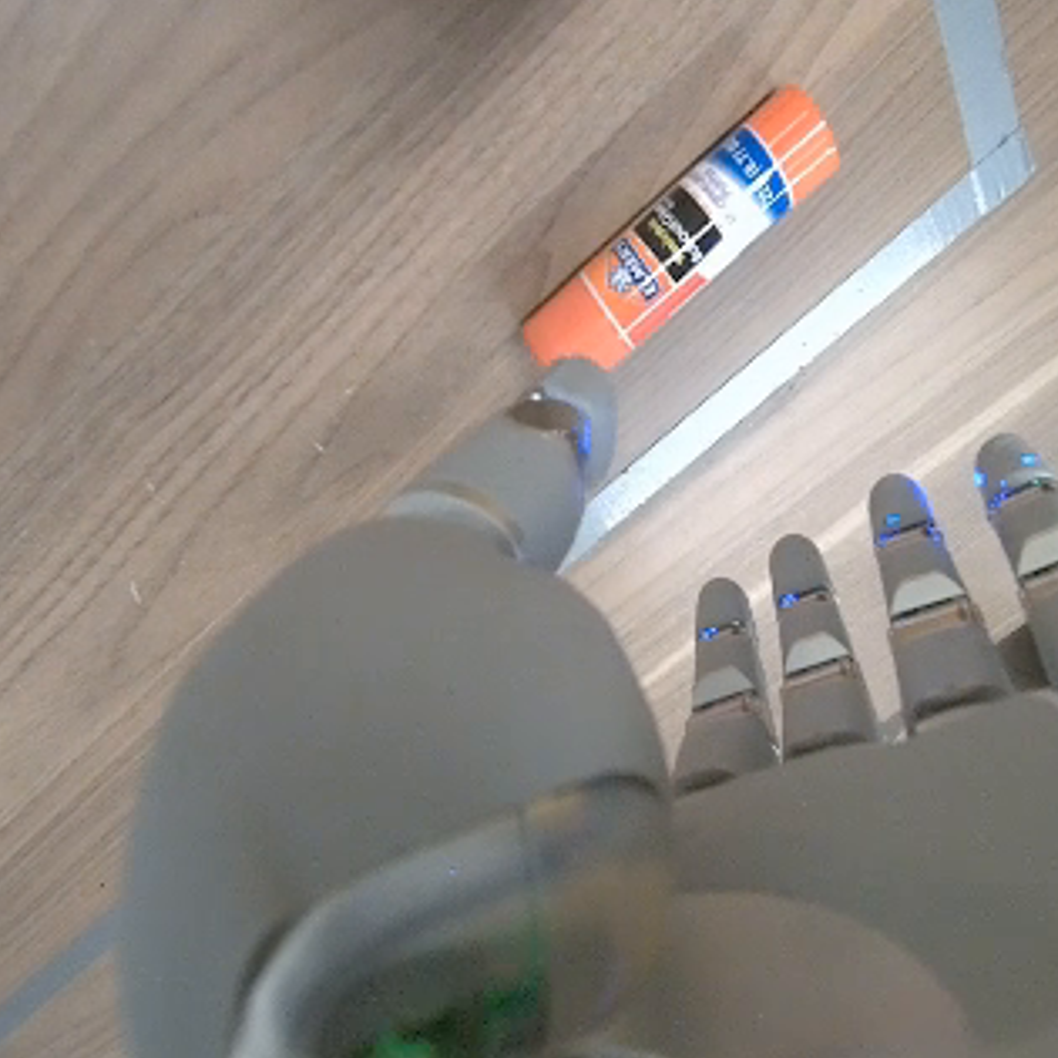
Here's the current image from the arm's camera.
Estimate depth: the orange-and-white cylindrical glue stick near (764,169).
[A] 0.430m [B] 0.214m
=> B
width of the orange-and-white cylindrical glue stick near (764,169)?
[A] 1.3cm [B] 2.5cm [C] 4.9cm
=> B
